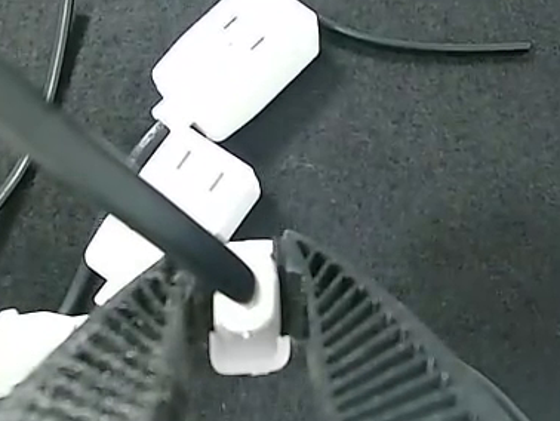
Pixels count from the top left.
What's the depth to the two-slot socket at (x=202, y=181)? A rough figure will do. About 19 centimetres
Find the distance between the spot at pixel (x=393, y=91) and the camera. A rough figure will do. About 21 centimetres
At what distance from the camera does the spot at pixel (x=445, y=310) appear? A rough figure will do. About 19 centimetres
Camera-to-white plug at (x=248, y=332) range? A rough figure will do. About 12 centimetres
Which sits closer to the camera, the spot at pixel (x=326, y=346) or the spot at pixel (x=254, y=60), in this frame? The spot at pixel (x=326, y=346)
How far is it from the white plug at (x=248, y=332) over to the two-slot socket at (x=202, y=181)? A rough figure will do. About 8 centimetres
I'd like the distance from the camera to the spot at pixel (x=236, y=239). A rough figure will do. About 20 centimetres
